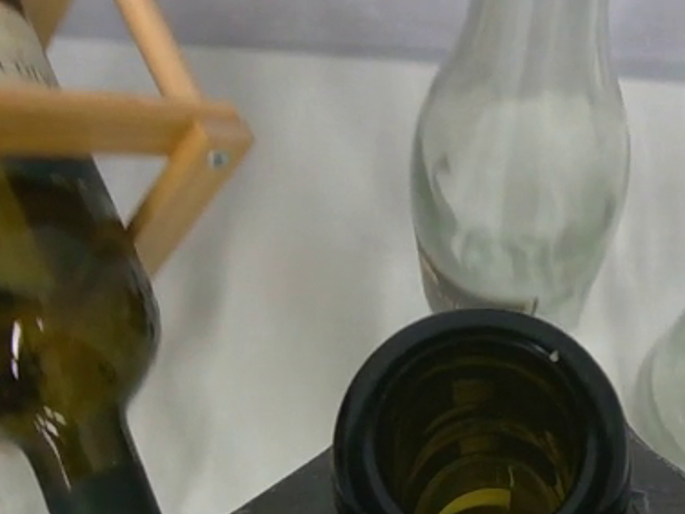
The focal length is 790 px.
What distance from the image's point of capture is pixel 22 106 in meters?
0.239

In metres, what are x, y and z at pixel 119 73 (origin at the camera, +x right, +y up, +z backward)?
(-0.125, 0.105, -0.497)

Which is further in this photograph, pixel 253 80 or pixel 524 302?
pixel 253 80

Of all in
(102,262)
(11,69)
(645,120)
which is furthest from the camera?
(645,120)

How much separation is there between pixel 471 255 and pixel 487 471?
151 millimetres

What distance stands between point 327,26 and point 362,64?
0.033 metres

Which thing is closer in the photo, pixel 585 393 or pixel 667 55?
pixel 585 393

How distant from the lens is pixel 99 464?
0.247 m

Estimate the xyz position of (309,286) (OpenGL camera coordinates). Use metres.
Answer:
(-0.015, -0.016, -0.429)

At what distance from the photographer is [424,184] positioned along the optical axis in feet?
0.911

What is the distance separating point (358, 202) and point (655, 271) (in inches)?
6.57

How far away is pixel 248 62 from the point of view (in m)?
0.488

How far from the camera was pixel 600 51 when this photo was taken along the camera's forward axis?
20.6cm

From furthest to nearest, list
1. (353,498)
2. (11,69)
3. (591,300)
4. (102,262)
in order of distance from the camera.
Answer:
(591,300)
(11,69)
(102,262)
(353,498)

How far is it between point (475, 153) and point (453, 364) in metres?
0.143

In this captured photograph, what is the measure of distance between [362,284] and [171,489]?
0.138 m

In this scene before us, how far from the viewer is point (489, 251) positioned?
270mm

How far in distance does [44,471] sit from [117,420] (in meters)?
0.024

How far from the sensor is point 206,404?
0.412 m

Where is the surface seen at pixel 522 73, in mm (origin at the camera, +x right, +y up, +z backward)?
(48, 49, -208)

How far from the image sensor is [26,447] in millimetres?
252

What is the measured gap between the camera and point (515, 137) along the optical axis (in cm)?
22.8

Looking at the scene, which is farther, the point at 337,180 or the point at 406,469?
the point at 337,180
